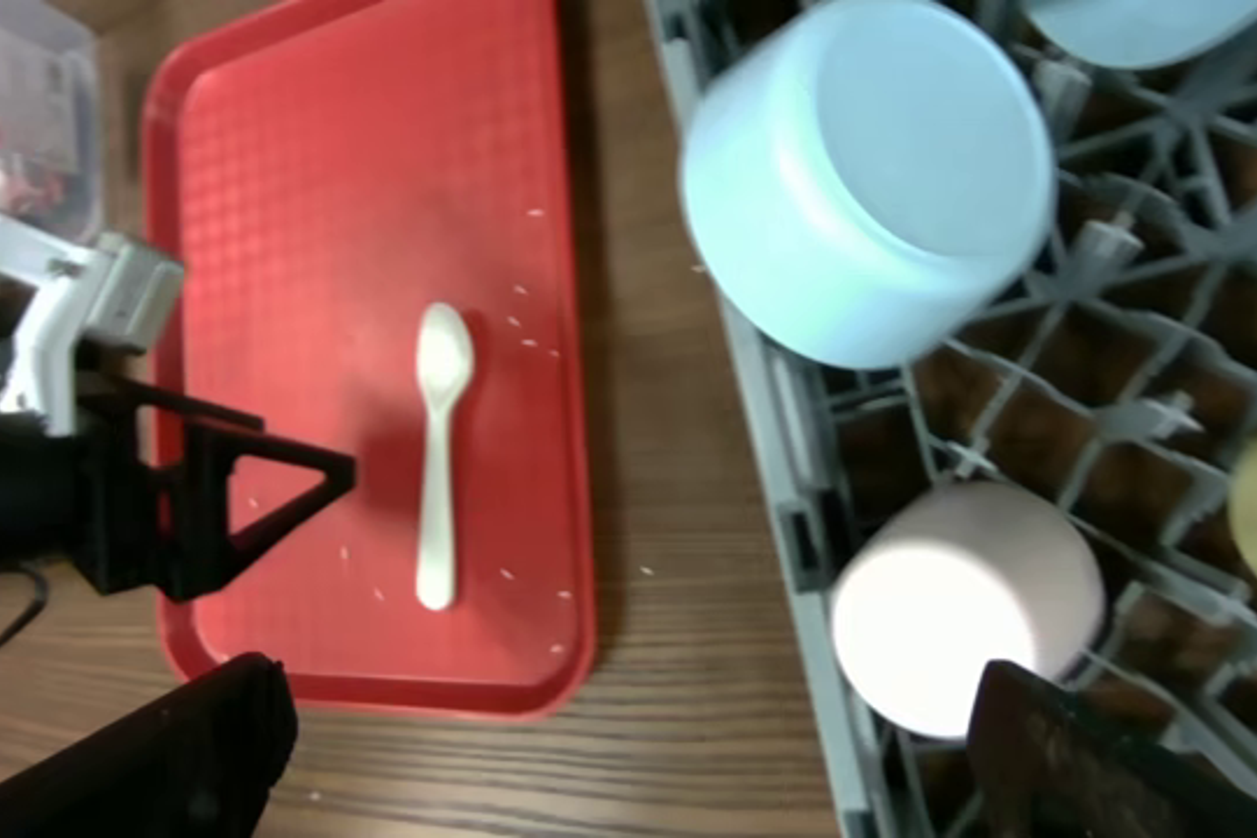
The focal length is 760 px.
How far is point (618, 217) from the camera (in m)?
0.372
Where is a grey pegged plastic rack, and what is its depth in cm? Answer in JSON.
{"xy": [1213, 243], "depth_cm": 26.1}
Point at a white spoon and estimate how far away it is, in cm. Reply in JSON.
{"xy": [448, 357], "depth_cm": 39.1}
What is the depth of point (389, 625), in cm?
41.3
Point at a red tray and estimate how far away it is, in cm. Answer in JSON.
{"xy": [359, 182], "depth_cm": 43.1}
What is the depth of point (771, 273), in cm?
22.3
